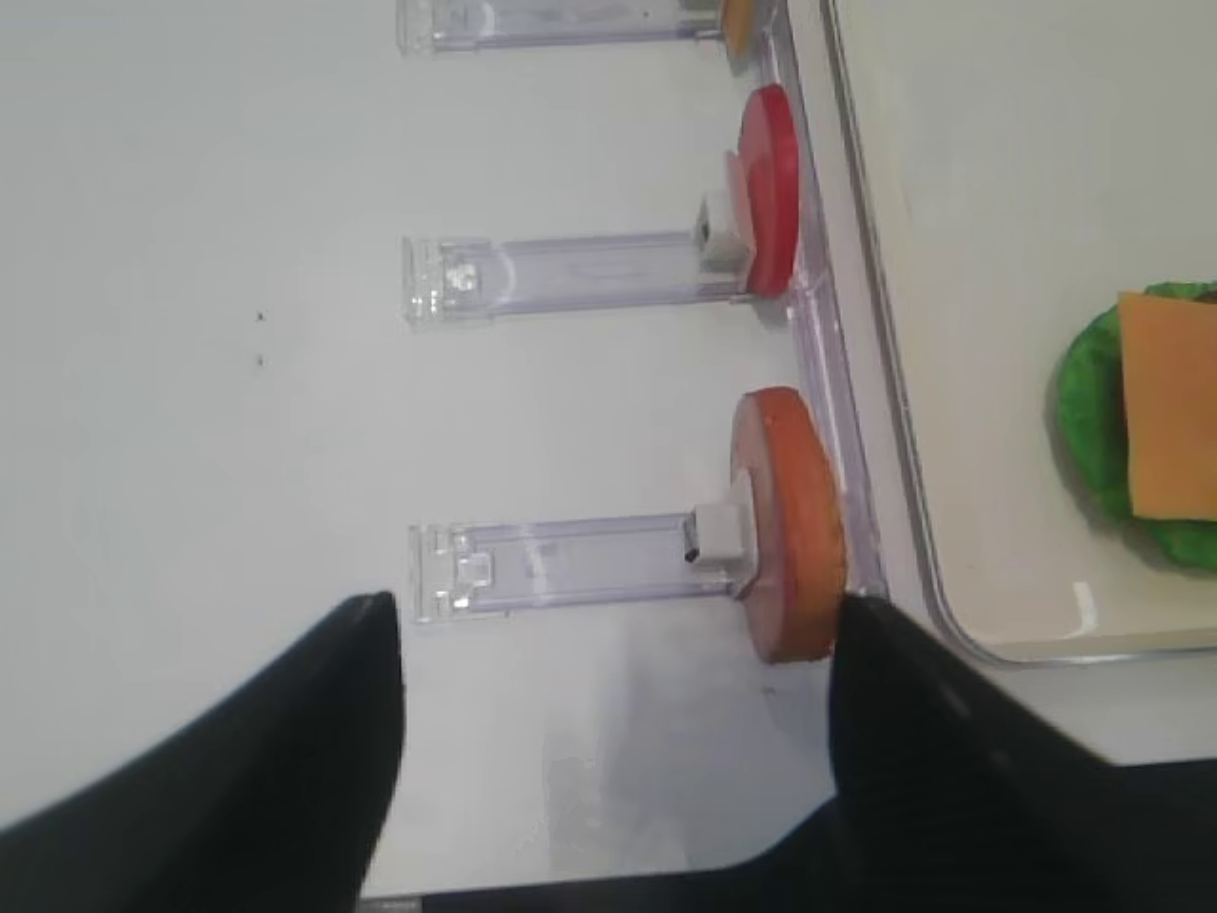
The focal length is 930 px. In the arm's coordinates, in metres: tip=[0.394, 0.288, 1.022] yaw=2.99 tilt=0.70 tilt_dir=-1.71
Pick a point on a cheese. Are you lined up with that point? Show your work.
Cheese: pixel (1168, 333)
Spot straight below the gripper: (613, 697)
Offset right in the image ≈ 0.209 m
Offset up in the image ≈ 0.129 m
Image right, in the arm's axes = (cos(yaw), sin(yaw)) = (cos(2.99), sin(2.99)) = (-0.989, 0.151)
Image up, in the arm's axes = (-sin(yaw), cos(yaw)) = (-0.151, -0.989)
Move = offset right × image right + offset up × image up = 0.209 × (-0.989, 0.151) + 0.129 × (-0.151, -0.989) = (-0.226, -0.096) m
New position = tip + move = (0.394, 0.288) + (-0.226, -0.096) = (0.168, 0.192) m
Length of the move = √((-0.226)² + (-0.096)²) = 0.246 m
Lined up (within 0.02 m)? 0.246 ≥ 0.02, so no
